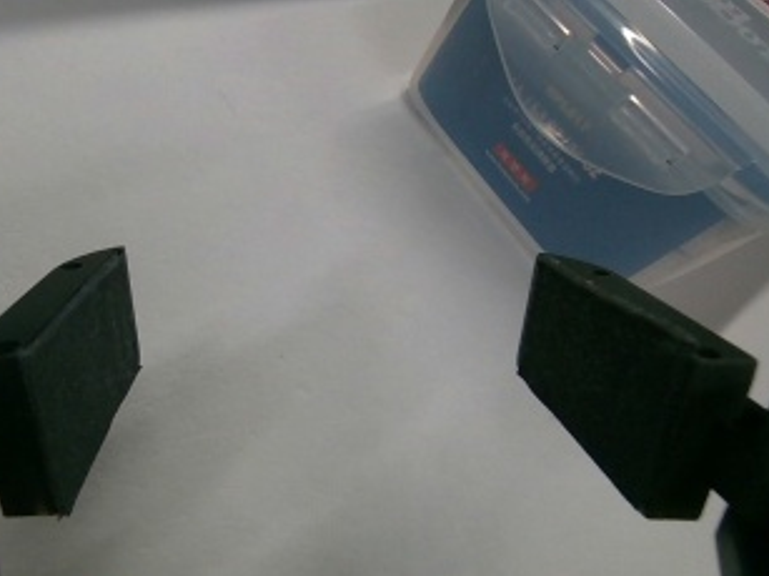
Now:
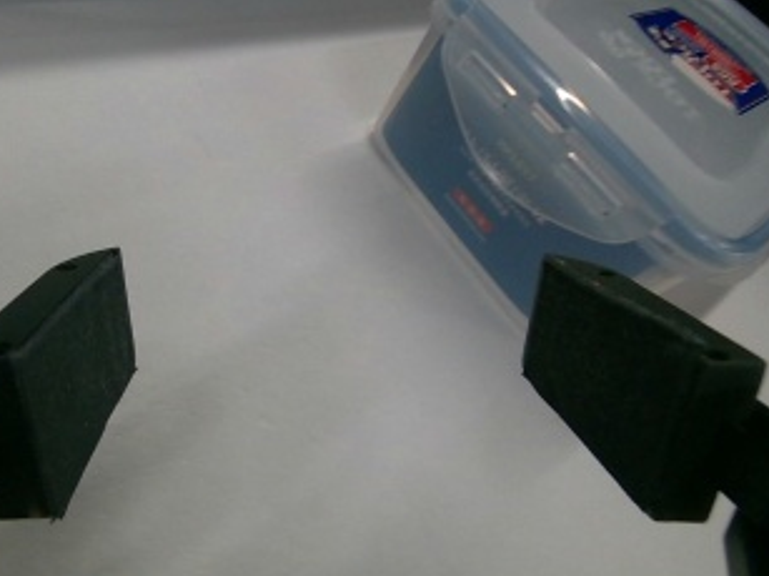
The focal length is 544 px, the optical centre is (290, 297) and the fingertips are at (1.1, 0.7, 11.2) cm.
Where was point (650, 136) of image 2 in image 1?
[722, 76]
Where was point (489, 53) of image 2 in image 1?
out of view
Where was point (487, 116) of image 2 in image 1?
[536, 60]
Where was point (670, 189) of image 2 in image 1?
[747, 133]
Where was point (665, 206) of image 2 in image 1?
[740, 151]
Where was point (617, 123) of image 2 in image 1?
[687, 63]
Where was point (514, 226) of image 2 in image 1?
[563, 183]
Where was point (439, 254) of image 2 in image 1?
[478, 216]
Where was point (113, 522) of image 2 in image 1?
[123, 516]
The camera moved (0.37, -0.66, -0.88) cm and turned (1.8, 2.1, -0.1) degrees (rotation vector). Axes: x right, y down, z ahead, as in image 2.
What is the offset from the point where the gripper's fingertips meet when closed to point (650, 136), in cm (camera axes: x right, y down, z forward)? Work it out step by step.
Match in image 1: (722, 76)
Lens distortion: small
With the camera's turn undone = (722, 76) rotated by (-1.8, -2.1, 0.1) degrees = (686, 102)
Disparity in x = 686 − 650 = 36 px
Pixels from centre = 686 − 290 = 396 px
Depth = (focal length × move right − pixels from centre × move ahead) ÷ disparity = (544 × 0.37 − 396 × (-0.88)) ÷ 36 = (201.28 − (-348.48)) ÷ 36 = 549.76 ÷ 36 = 15.3 cm
Right of the camera = (x − centre x) × depth ÷ focal length = (650 − 290) × 15.3 ÷ 544 = 10.1 cm
Down from the camera = (y − centre y) × depth ÷ focal length = (136 − 297) × 15.3 ÷ 544 = -4.5 cm
Offset = (right, down, depth) − fingertips = (10.1, -4.5, 15.3) − (1.1, 0.7, 11.2) = (9.0, -5.2, 4.1) cm
Between the fingers? no
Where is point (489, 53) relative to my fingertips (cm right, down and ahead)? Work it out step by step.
Match in image 1: out of view, so can't triangulate
Estimated depth ≈ 16.0 cm
Right of the camera = (x − centre x) × depth ÷ focal length = (489 − 290) × 16.0 ÷ 544 = 5.9 cm
Down from the camera = (y − centre y) × depth ÷ focal length = (53 − 297) × 16.0 ÷ 544 = -7.2 cm
Offset = (right, down, depth) − fingertips = (5.9, -7.2, 16.0) − (1.1, 0.7, 11.2) = (4.8, -7.9, 4.8) cm
Between the fingers? no
